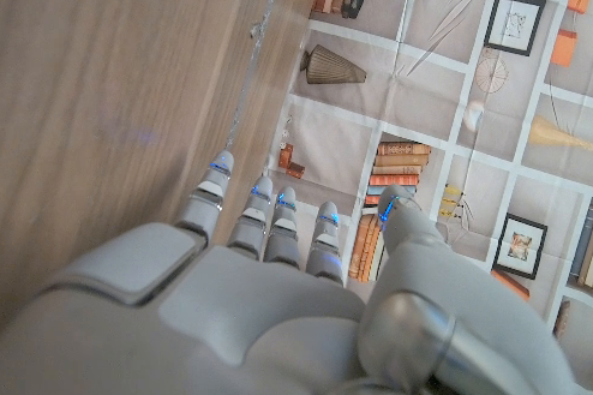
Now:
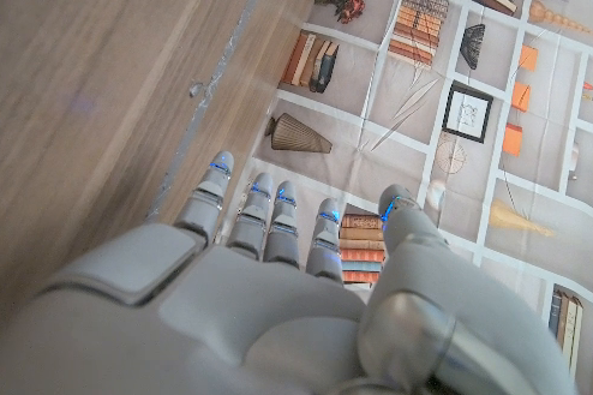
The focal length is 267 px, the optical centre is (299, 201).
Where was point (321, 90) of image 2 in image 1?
[353, 15]
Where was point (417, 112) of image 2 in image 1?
[456, 28]
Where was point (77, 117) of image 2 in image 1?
[195, 62]
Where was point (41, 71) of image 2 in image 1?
[181, 29]
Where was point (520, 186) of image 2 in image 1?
[566, 100]
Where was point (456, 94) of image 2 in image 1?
[503, 1]
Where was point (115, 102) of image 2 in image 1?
[212, 48]
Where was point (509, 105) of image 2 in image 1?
[565, 7]
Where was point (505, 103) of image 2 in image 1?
[560, 6]
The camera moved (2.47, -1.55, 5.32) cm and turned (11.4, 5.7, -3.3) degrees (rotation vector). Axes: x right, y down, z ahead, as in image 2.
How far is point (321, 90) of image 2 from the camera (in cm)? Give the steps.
Same point in image 1: (353, 15)
Lens distortion: small, but non-square pixels can throw off triangulation
Estimated depth ≈ 56.1 cm
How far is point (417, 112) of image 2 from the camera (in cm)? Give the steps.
Same point in image 1: (456, 28)
Lens distortion: small, but non-square pixels can throw off triangulation
Estimated depth ≈ 57.1 cm
